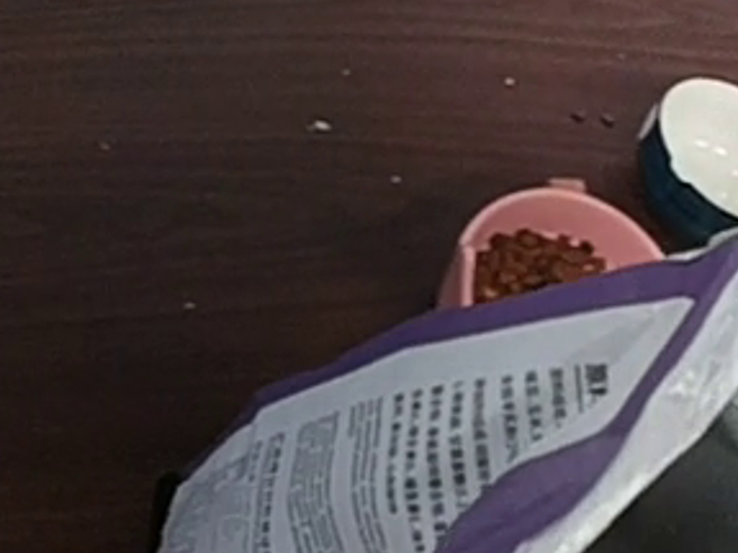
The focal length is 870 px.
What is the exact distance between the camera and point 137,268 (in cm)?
43.4

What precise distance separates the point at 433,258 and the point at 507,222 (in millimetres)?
50

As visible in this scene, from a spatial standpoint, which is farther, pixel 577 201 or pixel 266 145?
pixel 266 145

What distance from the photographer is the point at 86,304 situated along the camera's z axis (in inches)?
16.44

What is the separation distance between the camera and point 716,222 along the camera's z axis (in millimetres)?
471

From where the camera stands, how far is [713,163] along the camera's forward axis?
0.536m

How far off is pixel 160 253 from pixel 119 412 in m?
0.090

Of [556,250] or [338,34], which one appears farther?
[338,34]

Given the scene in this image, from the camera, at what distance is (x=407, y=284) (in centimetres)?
46.5

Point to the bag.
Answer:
(399, 495)

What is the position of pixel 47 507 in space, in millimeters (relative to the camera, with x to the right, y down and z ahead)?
(-146, 104, 364)

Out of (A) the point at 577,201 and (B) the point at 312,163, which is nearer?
(A) the point at 577,201

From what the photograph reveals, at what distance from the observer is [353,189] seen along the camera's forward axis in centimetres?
48.8

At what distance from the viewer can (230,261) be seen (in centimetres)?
44.8

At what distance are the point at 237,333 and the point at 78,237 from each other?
9.9 centimetres

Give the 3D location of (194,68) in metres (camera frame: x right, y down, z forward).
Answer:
(-0.106, -0.126, 0.509)

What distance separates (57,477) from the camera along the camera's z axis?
0.372 m

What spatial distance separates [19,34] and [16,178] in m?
0.111
